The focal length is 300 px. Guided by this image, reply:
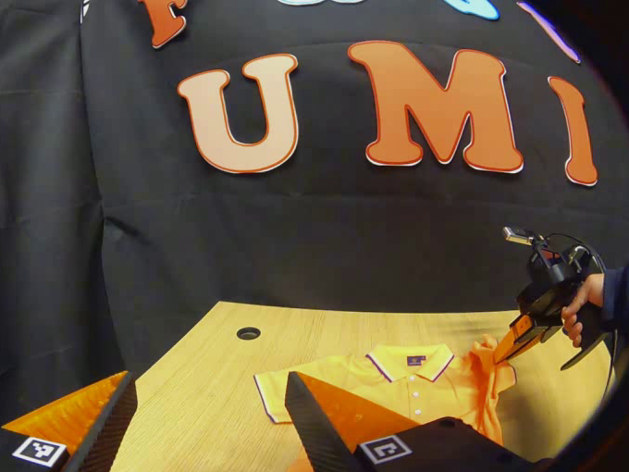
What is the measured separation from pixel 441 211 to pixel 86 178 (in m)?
0.90

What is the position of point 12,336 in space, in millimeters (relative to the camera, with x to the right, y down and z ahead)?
(-638, 260, 356)

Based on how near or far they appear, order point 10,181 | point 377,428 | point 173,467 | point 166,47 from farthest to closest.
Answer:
1. point 166,47
2. point 10,181
3. point 173,467
4. point 377,428

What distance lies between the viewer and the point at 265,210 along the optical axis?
26.83 inches

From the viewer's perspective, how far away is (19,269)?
1.325 ft

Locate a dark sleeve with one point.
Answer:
(625, 291)

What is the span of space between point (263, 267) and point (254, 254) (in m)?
0.04

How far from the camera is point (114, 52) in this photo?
1.840ft

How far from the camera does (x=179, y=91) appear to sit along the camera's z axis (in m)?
0.61

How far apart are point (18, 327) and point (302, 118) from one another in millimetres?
850

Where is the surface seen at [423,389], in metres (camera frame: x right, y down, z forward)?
(0.229, 0.299, 0.456)

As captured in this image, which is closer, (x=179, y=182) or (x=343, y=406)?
(x=343, y=406)

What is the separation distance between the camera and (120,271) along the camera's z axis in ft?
2.15

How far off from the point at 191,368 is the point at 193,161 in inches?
21.18

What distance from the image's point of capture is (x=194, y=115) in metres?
0.62

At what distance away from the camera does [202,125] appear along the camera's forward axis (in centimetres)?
62.9

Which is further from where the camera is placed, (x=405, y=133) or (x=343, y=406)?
(x=405, y=133)

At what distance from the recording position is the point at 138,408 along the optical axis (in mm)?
318
